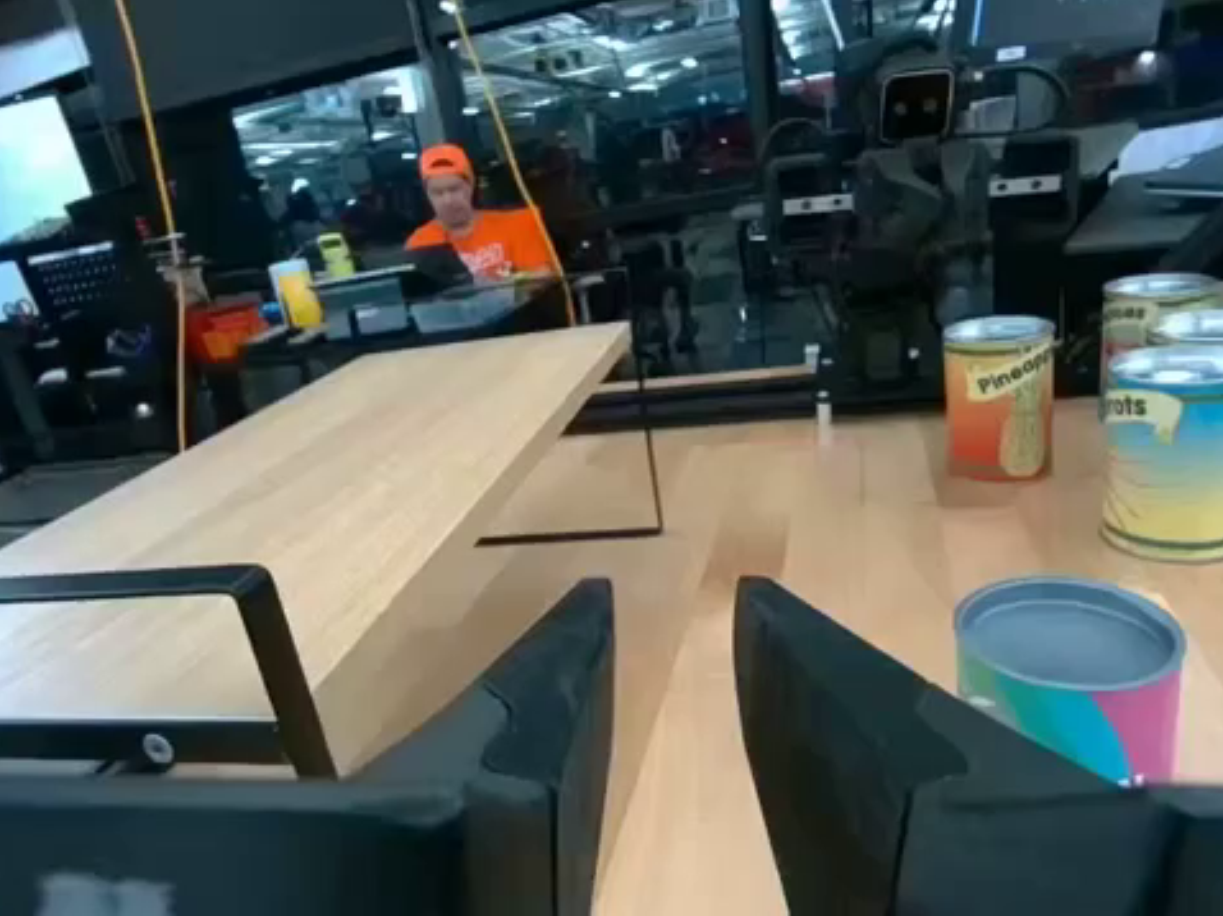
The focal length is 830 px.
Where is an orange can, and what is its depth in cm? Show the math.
Pixel: (999, 349)
Edges: (999, 318), (999, 479)
Size in pixels = 479 - 318 = 161 px
True size ≈ 10.5 cm
Distance from the camera = focal length × true size / size in pixels = 830 × 10.5 / 161 = 54.1 cm
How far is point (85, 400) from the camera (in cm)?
252.6
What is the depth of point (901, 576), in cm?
46.4
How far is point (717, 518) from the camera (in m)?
0.579
